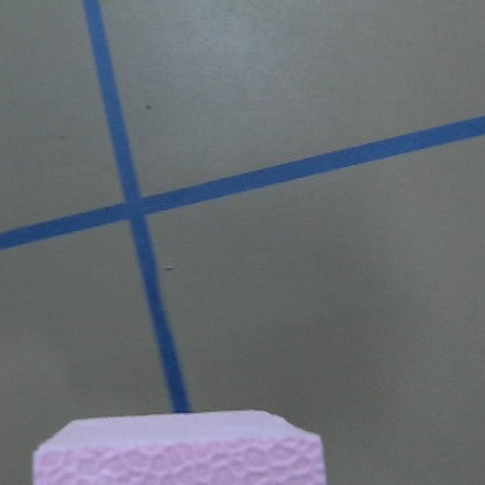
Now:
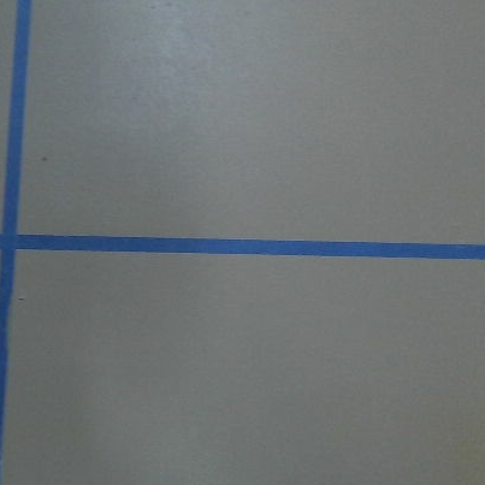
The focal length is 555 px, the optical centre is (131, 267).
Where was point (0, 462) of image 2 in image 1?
hidden
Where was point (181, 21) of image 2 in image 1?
out of view
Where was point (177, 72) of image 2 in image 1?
out of view
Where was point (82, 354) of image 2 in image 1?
[254, 314]
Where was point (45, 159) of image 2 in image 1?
[151, 107]
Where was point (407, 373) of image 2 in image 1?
out of view
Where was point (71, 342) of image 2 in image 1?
[237, 303]
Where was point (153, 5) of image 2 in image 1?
out of view
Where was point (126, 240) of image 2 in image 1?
[269, 169]
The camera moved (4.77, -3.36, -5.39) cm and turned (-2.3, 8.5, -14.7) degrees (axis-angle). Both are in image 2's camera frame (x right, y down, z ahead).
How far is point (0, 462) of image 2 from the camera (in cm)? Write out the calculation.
In image 1: hidden, so can't triangulate
Estimated depth ~ 36.3 cm
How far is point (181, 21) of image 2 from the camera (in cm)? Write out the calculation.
In image 1: out of view, so can't triangulate
Estimated depth ~ 38.6 cm
